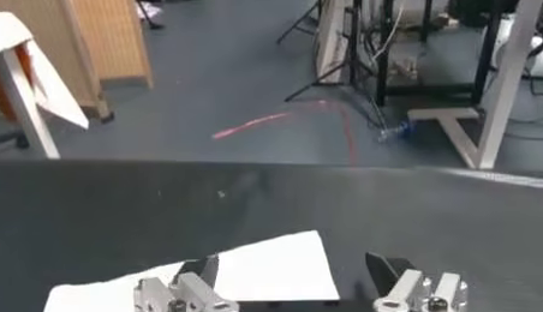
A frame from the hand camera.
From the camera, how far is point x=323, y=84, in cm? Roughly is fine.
Approx. 231 centimeters
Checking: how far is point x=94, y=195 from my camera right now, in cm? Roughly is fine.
Approx. 32 centimeters
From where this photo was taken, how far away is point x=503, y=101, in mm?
Approx. 1328 millimeters
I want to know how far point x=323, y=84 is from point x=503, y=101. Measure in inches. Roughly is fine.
Approx. 44 inches
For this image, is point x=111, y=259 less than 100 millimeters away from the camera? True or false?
False
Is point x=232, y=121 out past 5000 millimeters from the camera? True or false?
False
